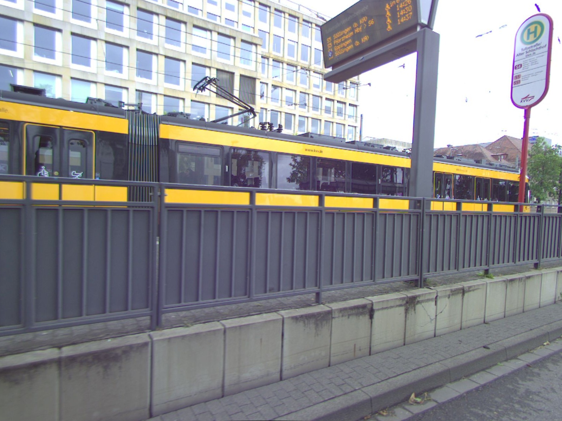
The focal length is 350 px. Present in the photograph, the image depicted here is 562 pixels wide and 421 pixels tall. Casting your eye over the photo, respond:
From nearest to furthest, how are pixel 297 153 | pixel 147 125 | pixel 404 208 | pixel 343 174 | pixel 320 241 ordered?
pixel 320 241 < pixel 404 208 < pixel 147 125 < pixel 297 153 < pixel 343 174

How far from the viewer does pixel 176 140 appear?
10112mm

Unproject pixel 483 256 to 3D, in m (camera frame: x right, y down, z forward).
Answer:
(2.65, 0.58, 4.64)

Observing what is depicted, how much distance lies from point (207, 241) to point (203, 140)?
8311mm

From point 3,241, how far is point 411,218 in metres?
3.48

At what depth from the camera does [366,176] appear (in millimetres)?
14580

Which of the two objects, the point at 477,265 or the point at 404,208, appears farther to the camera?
the point at 477,265

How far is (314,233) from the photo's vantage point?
3.02m

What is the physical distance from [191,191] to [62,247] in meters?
8.53

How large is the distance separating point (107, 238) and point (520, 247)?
5505 millimetres

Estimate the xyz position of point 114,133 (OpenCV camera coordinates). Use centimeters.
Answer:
(-450, -201, 921)

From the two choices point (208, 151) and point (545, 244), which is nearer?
point (545, 244)

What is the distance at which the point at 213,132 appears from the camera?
35.2 ft

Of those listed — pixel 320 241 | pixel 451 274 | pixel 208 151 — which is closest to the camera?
pixel 320 241

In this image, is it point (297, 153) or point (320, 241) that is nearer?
point (320, 241)

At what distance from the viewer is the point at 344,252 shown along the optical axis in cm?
323

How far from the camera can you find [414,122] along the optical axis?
393 cm

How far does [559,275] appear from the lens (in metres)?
5.66

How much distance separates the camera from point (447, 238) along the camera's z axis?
13.7ft

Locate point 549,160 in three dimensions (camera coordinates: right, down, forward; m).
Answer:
(54.50, -9.77, 72.38)

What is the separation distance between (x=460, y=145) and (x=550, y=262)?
85.4m

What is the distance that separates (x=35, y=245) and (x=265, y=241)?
1.53m

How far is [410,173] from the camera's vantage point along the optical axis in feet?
12.9
